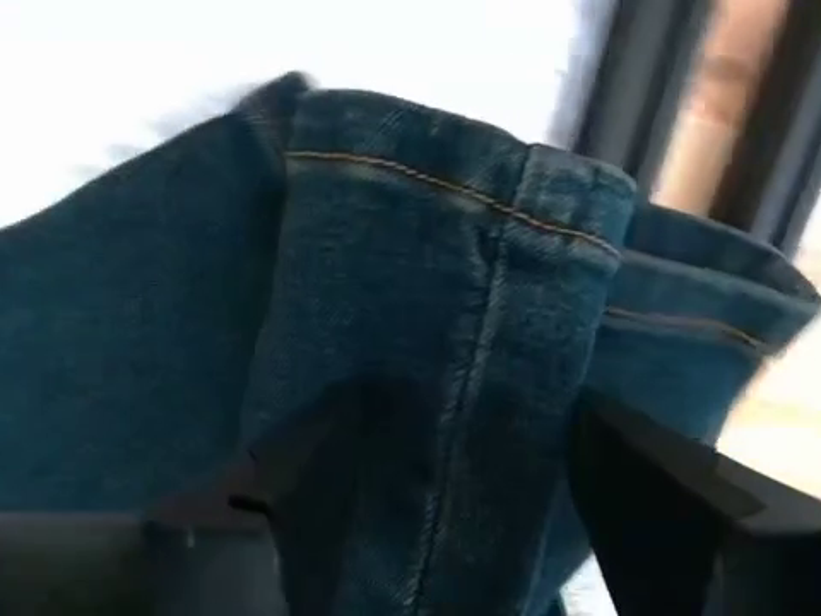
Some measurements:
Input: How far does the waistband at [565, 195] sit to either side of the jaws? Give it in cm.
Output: right: 1.9 cm
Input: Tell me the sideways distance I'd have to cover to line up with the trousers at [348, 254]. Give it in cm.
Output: left: 2.2 cm
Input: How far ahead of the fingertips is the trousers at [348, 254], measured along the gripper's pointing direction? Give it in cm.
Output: 1.1 cm
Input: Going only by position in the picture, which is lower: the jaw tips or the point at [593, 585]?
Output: the point at [593, 585]
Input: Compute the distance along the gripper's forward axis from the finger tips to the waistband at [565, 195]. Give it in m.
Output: 0.007 m
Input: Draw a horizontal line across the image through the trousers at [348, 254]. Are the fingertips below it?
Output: yes
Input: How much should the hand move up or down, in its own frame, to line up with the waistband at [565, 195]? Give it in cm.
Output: up: 4.0 cm
